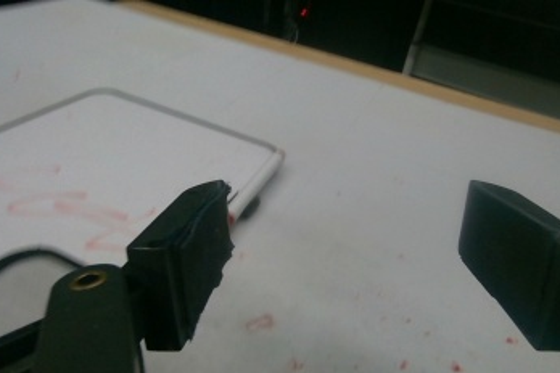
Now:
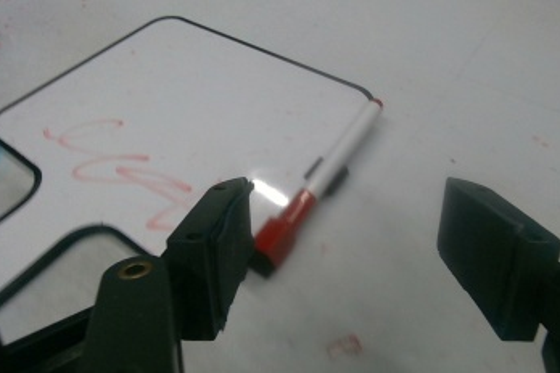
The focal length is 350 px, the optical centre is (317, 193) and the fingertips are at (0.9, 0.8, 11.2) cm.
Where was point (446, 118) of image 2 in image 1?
[332, 166]
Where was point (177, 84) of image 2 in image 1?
[113, 140]
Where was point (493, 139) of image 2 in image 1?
[367, 180]
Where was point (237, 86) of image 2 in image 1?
[167, 142]
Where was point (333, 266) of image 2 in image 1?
[251, 268]
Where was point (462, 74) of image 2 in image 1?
[343, 138]
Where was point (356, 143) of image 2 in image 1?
[265, 181]
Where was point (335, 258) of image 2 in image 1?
[252, 262]
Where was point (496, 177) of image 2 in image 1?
[372, 205]
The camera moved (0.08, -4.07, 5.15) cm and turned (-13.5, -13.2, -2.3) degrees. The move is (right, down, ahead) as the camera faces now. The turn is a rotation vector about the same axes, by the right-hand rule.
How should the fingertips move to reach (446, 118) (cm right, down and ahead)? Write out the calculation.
In image 1: (332, 166)
Lens distortion: small
Corrected for the turn = (332, 166) rotated by (13.5, 13.2, 2.3) degrees = (421, 79)
Parallax in y = 79 - 118 = -39 px
Pixels from centre = 79 - 193 = -114 px
Depth = (focal length * move down - pixels from centre * move ahead) / parallax = (350 * (-4.07) - (-114) * 5.15) / (-39) = (-1424.5 - (-587.1)) / (-39) = -837.4 / (-39) = 21.5 cm
Right of the camera ≈ 8.0 cm
Down from the camera ≈ -4.7 cm
Offset = (right, down, depth) - fingertips = (8.0, -4.7, 21.5) - (0.9, 0.8, 11.2) = (7.1, -5.5, 10.3) cm
Between the fingers? no
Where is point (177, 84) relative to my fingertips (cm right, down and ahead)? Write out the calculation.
In image 1: (113, 140)
Lens distortion: small
Corrected for the turn = (113, 140) rotated by (13.5, 13.2, 2.3) degrees = (204, 54)
Parallax in y = 54 - 84 = -30 px
Pixels from centre = 54 - 193 = -139 px
Depth = (focal length * move down - pixels from centre * move ahead) / parallax = (350 * (-4.07) - (-139) * 5.15) / (-30) = (-1424.5 - (-715.85)) / (-30) = -708.65 / (-30) = 23.6 cm
Right of the camera = (x - centre x) * depth / focal length = (177 - 317) * 23.6 / 350 = -9.4 cm
Down from the camera = (y - centre y) * depth / focal length = (84 - 193) * 23.6 / 350 = -7.3 cm
Offset = (right, down, depth) - fingertips = (-9.4, -7.3, 23.6) - (0.9, 0.8, 11.2) = (-10.3, -8.1, 12.4) cm
Between the fingers? no
